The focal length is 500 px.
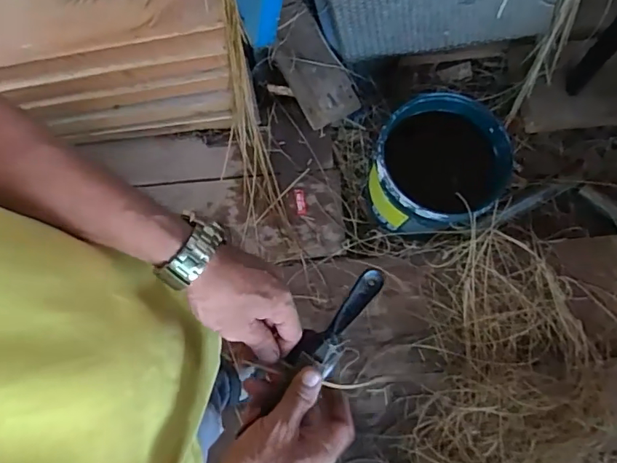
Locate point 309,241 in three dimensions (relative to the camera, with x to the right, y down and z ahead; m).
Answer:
(0.002, 0.026, 1.322)

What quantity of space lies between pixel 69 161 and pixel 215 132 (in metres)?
1.053

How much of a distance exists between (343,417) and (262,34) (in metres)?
0.840

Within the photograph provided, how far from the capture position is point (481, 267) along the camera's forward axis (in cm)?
122.4

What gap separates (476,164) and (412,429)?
24.94 inches

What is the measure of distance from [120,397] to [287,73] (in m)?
1.178

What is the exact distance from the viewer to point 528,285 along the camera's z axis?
1213 mm

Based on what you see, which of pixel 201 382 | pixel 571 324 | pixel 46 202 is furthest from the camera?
pixel 571 324

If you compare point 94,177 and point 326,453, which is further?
point 326,453

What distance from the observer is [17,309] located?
251 mm

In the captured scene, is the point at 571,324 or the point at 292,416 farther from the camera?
the point at 571,324

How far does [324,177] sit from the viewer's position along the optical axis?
135.5 cm

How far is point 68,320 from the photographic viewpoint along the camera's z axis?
11.19 inches

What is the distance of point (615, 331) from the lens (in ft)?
4.024

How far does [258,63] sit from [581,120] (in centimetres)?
88.5

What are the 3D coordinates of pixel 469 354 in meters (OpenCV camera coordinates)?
(0.385, 0.294, 1.209)

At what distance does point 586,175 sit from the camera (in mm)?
1406

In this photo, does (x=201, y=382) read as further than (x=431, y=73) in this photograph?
No

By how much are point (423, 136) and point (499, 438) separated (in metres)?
0.719

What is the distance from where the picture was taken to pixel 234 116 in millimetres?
1317

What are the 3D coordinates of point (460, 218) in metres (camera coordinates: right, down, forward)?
(0.335, -0.030, 1.117)

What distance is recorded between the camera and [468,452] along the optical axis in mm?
1152

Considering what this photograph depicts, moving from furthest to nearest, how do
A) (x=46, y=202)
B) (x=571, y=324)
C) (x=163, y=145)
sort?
(x=163, y=145) → (x=571, y=324) → (x=46, y=202)
